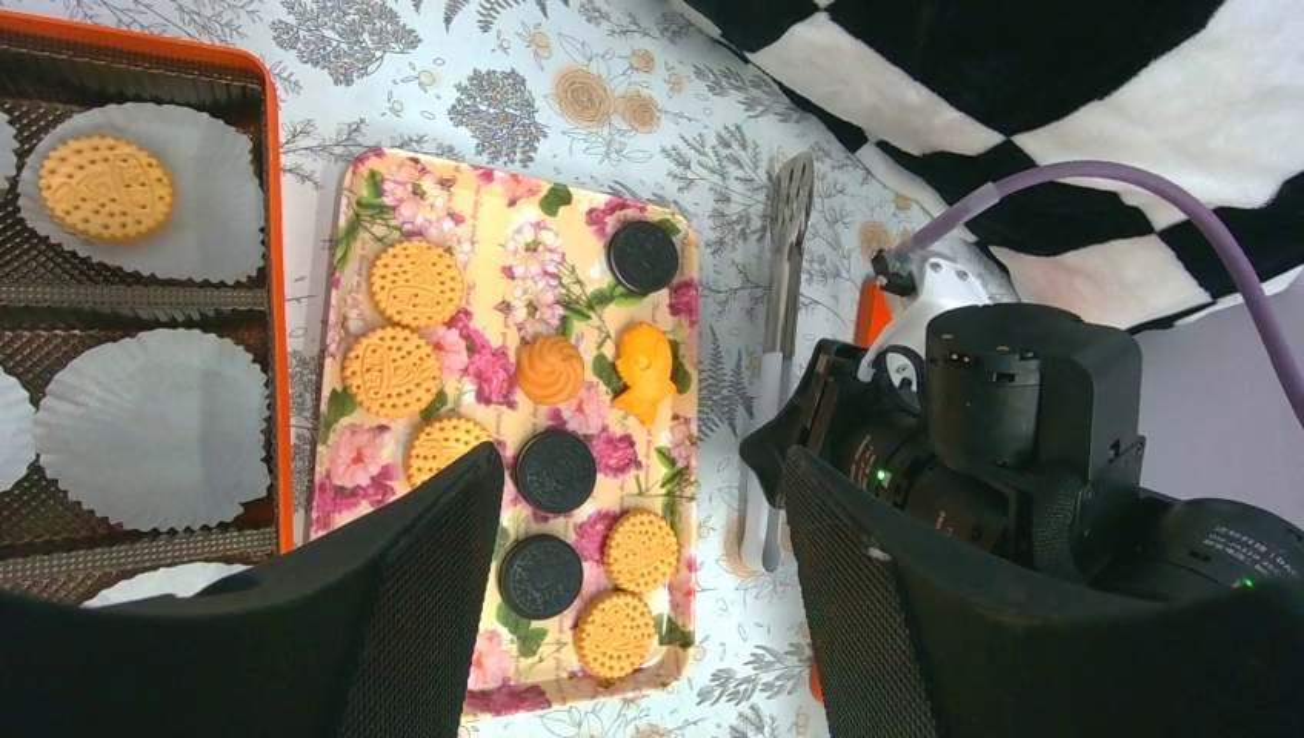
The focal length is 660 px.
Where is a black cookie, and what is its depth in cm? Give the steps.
Pixel: (540, 575)
Edge pixels: (509, 608), (571, 546)
Size in the image = sqrt((571 - 509)^2 + (608 - 546)^2) = 88 px
True size: about 4.6 cm
Distance from the camera = focal length * true size / size in the image = 660 * 4.6 / 88 = 34.5 cm
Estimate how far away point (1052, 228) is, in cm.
48.5
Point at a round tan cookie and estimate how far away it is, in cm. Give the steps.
Pixel: (106, 183)
Edge pixels: (101, 240), (111, 137)
Size in the image = sqrt((111 - 101)^2 + (240 - 137)^2) = 103 px
True size: about 4.7 cm
Distance from the camera = focal length * true size / size in the image = 660 * 4.7 / 103 = 30.1 cm
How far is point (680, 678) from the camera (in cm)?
39.2
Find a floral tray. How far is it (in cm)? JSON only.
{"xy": [523, 229], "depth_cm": 39.3}
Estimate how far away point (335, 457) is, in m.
0.330
